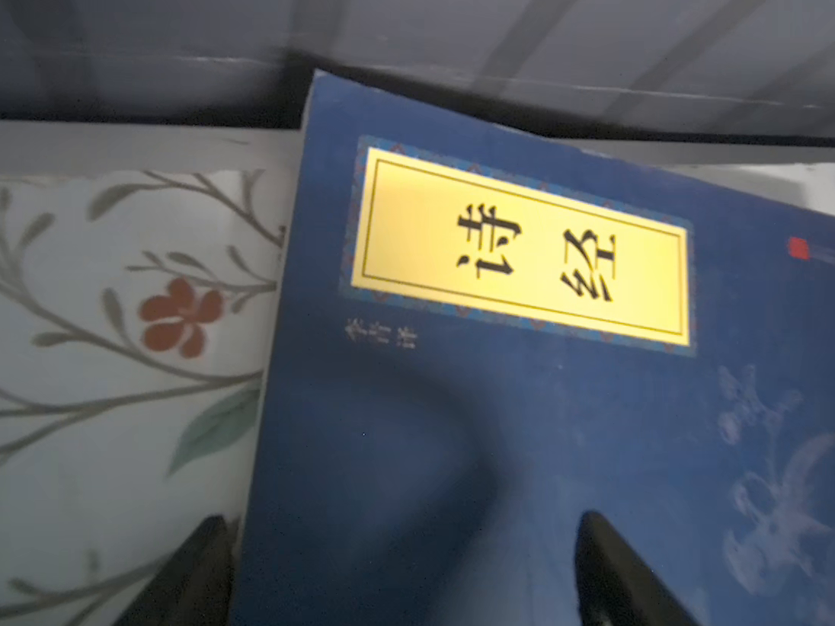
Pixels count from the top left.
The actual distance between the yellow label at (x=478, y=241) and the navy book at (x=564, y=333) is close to 2.9 cm.
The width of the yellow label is 3.0 cm.
